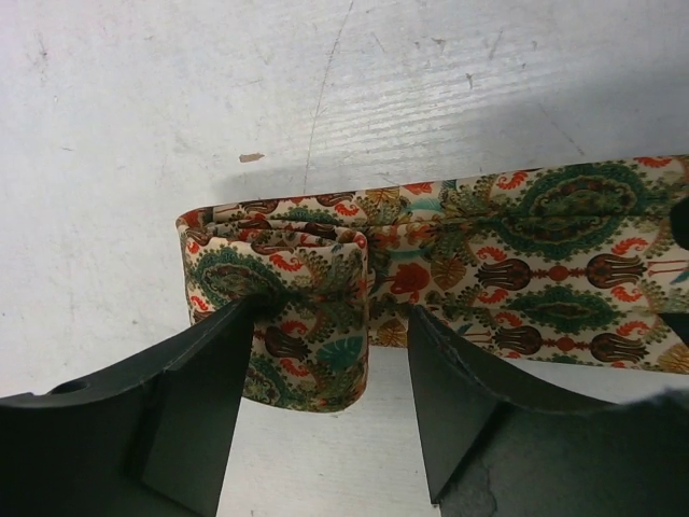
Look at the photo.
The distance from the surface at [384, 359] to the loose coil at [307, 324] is 3 inches.
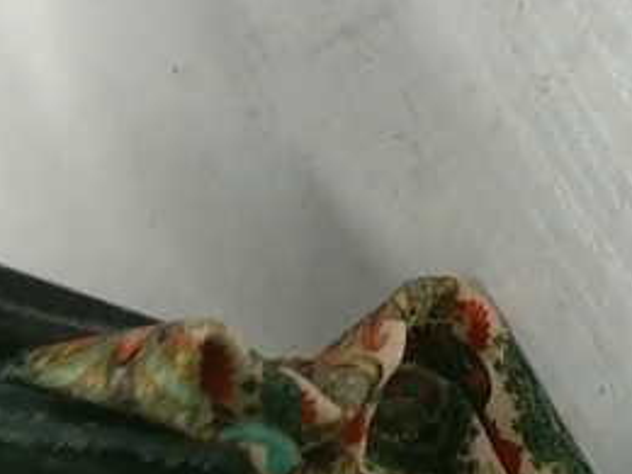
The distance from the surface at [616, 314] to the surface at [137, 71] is 5 inches.
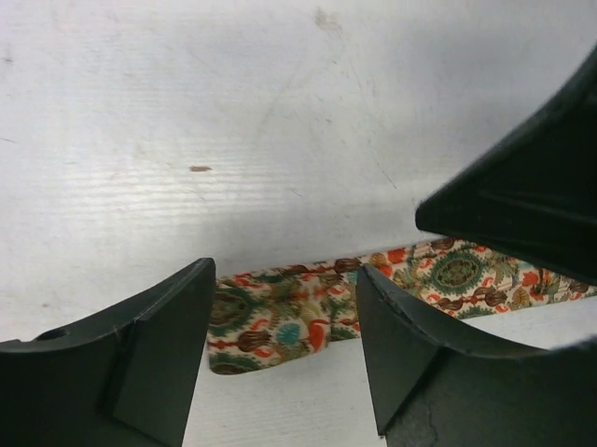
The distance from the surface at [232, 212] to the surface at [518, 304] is 9 inches.
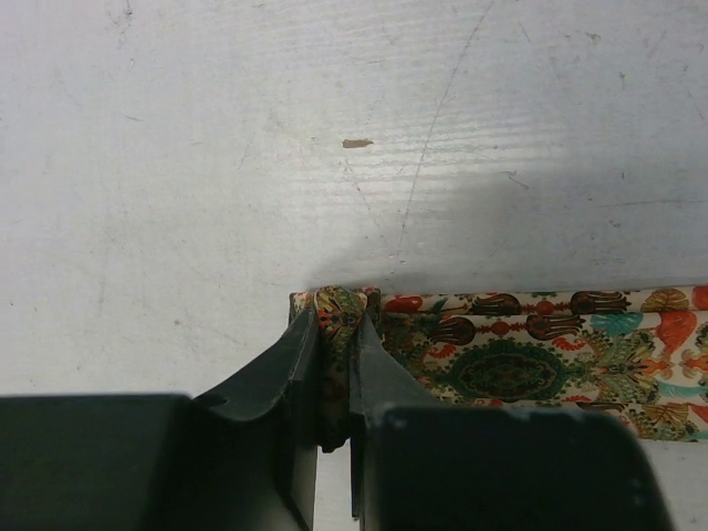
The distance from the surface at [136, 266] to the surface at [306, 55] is 5 inches.
